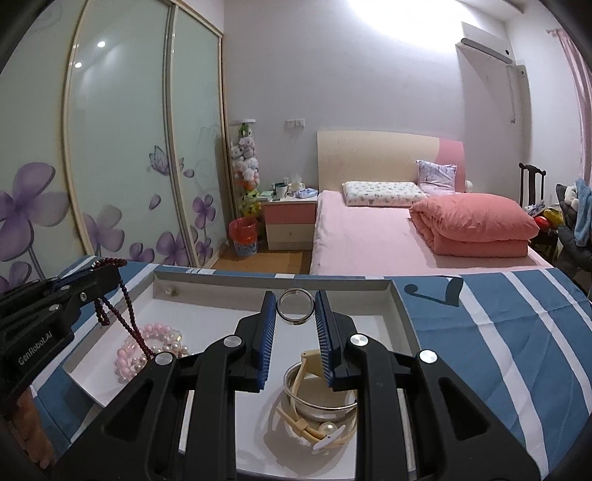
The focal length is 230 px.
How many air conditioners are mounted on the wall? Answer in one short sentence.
There is one air conditioner on the wall.
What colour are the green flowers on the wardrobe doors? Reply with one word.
Purple
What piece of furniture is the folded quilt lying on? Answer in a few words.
On the bed
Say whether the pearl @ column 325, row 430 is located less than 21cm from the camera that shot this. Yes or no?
Yes.
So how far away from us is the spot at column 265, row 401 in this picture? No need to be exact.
About 15cm.
